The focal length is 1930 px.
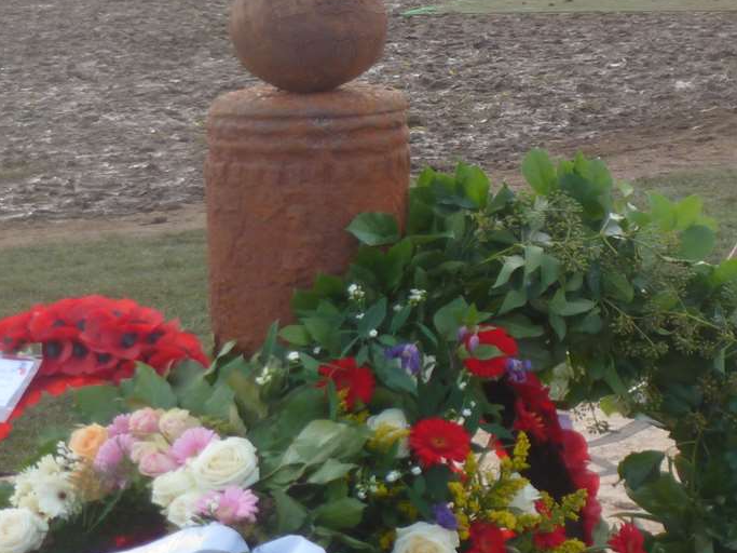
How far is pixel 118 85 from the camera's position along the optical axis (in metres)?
15.4

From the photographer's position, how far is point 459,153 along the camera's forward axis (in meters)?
12.0

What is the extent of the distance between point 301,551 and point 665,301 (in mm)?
861

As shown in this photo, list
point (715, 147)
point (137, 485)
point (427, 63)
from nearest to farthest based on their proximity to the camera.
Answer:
point (137, 485) < point (715, 147) < point (427, 63)

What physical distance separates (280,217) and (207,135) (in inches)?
7.4

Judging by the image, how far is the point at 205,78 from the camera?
15636 mm

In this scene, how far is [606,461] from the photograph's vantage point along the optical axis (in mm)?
4983

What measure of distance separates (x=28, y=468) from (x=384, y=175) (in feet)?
2.37

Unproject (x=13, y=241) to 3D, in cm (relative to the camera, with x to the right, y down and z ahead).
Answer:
(-177, -18, 993)

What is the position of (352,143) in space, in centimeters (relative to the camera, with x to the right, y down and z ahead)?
(-3, -21, 312)

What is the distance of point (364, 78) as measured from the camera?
1512cm

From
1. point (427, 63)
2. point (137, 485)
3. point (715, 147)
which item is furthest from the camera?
point (427, 63)

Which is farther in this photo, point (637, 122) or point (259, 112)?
point (637, 122)

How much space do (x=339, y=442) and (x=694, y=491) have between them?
0.90m

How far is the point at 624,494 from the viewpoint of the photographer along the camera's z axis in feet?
15.3

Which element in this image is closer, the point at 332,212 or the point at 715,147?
the point at 332,212

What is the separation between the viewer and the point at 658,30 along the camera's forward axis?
17.4 meters

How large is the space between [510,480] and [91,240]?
6.90 meters

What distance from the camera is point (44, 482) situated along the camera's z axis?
2830 millimetres

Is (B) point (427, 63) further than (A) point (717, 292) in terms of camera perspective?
Yes

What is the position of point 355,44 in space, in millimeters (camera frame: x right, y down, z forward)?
(-21, -370, 3095)

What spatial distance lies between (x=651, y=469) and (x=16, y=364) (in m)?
1.11

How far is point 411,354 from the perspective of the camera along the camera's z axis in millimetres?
3000
